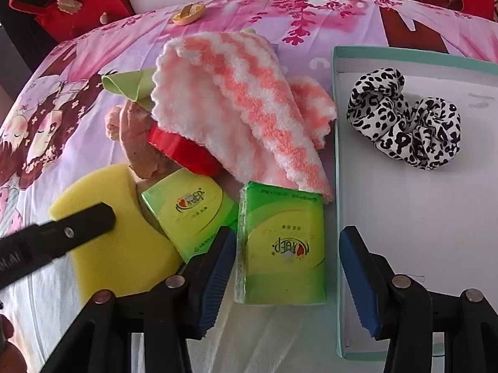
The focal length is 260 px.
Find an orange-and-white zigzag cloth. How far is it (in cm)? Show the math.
Pixel: (223, 92)
Edge pixels: (220, 162), (282, 71)
Apparent size = sqrt((282 - 220)**2 + (162 - 71)**2) = 110 px
Actual size ~ 6.8 cm
Distance from the camera = focal length * actual size / apparent size = 260 * 6.8 / 110 = 16.1 cm
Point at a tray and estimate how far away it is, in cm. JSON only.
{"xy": [461, 225], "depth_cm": 14.6}
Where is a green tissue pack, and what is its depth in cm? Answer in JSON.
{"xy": [281, 223], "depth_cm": 12.0}
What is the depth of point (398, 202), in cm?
16.1
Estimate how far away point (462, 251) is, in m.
0.14
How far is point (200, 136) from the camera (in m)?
0.14
